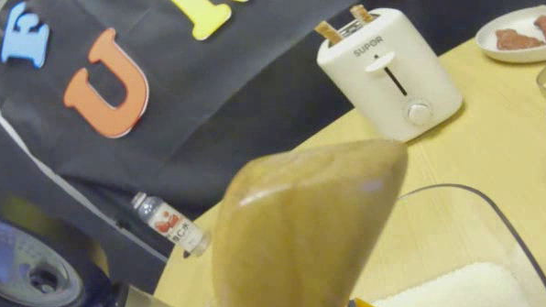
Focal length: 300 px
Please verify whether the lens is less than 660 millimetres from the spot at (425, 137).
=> yes
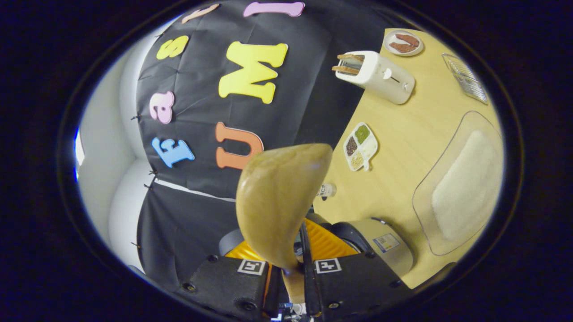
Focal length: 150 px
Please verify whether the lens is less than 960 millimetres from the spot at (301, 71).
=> yes
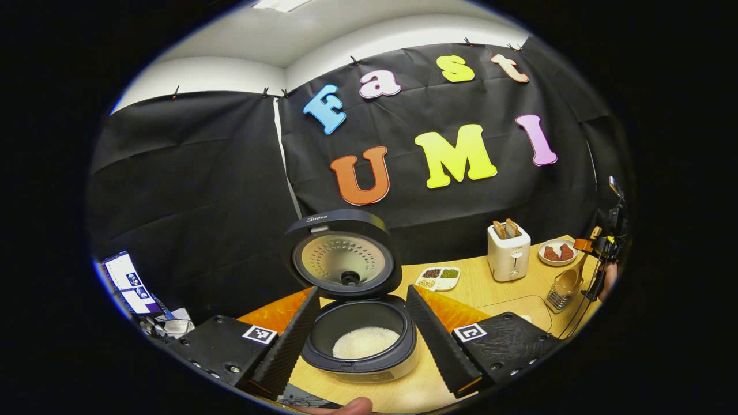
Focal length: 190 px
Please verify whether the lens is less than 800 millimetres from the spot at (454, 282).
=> yes
